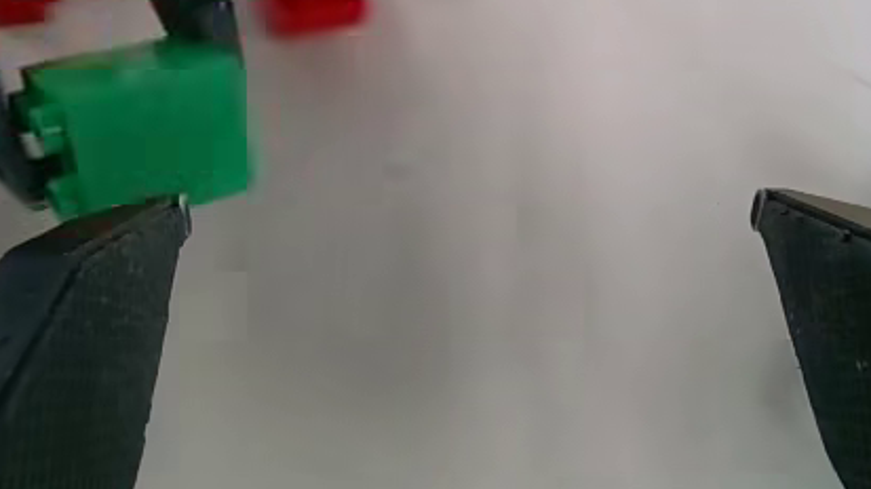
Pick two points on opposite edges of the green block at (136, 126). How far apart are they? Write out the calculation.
Actual span ≈ 4.3 cm
Endpoints: (35, 138), (245, 115)
Apparent span = sqrt((245 - 35)^2 + (138 - 115)^2) = 211 px
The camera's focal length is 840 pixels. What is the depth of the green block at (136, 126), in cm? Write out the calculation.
Distance from the camera = focal length * actual span / apparent span = 840 * 4.3 / 211 = 17.1 cm
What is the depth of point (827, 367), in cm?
8.5
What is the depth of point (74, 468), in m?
0.069
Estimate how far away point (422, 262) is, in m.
0.238
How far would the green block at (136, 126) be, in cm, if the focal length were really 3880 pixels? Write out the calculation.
Distance from the camera = focal length * actual span / apparent span = 3880 * 4.3 / 211 = 79.1 cm
